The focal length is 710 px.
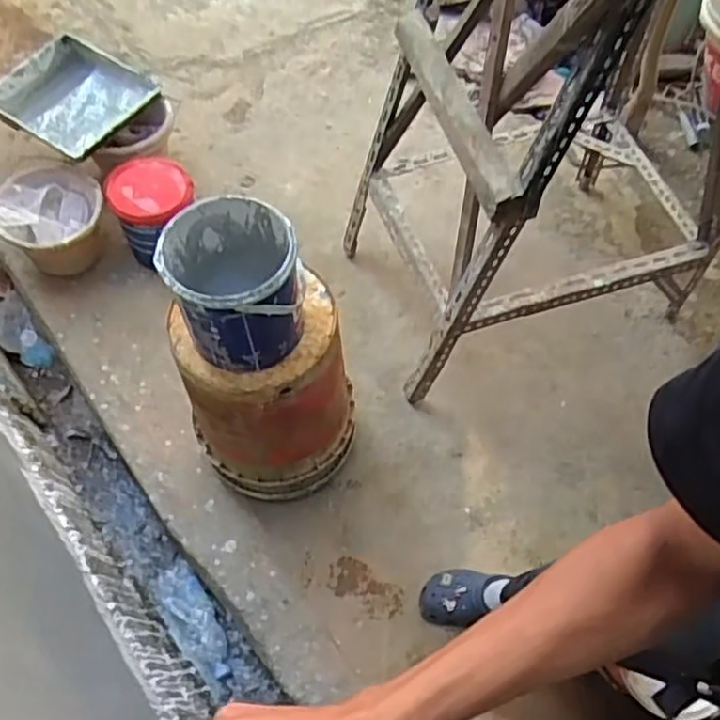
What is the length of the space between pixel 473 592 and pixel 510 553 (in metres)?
0.173

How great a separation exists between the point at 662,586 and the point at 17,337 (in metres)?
1.735

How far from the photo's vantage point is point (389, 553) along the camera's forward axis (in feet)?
4.814

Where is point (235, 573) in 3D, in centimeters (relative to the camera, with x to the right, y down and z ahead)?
(-25.3, 43.6, 144.4)

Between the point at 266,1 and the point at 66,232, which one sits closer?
the point at 66,232

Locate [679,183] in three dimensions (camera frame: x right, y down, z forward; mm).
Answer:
(940, -518, 2079)

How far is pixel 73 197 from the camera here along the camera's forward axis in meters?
1.843

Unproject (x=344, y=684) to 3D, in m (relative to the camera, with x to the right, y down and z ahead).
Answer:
(-0.029, 0.618, 1.329)

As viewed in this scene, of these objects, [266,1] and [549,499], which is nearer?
[549,499]

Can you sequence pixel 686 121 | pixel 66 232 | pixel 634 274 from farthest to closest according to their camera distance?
pixel 686 121, pixel 66 232, pixel 634 274

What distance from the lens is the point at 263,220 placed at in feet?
3.500

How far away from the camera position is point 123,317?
1.836 meters

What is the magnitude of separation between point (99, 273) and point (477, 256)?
1.020m

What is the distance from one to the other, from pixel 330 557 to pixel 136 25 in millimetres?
2026

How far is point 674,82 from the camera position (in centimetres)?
224.5

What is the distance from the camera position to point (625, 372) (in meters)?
1.695

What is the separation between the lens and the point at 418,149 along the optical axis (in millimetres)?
2089

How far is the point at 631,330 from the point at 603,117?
0.560m

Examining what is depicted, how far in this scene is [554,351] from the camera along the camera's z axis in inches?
67.91

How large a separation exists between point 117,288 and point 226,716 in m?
1.567

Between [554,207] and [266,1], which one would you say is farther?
[266,1]

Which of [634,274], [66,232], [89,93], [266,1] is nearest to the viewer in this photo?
[634,274]

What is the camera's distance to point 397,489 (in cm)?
153.6
